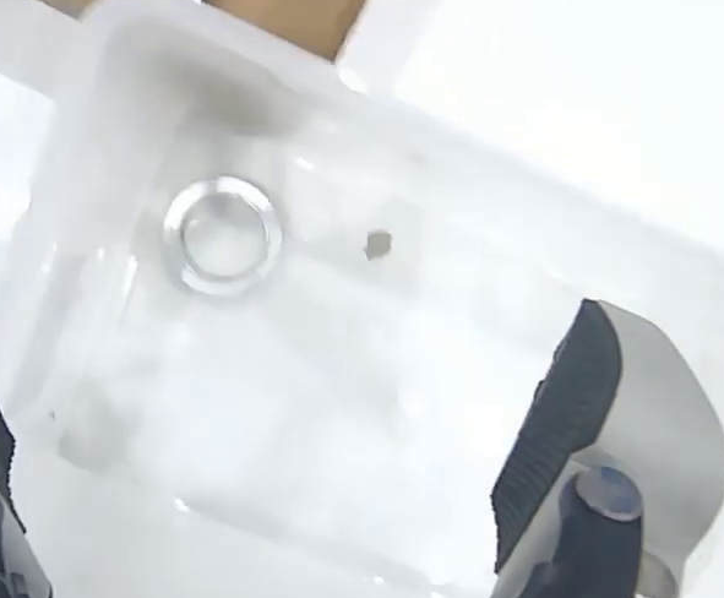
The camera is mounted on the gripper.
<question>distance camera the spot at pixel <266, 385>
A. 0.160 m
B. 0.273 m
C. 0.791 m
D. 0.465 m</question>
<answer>B</answer>
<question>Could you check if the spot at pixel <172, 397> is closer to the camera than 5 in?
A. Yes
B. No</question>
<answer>B</answer>
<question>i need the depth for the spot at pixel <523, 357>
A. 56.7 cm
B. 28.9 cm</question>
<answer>B</answer>
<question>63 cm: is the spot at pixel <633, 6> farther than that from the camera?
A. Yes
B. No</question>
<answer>B</answer>
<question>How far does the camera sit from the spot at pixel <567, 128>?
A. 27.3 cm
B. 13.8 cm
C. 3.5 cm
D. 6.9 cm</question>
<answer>A</answer>
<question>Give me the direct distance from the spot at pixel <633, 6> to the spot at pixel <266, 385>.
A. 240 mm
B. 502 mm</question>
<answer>A</answer>
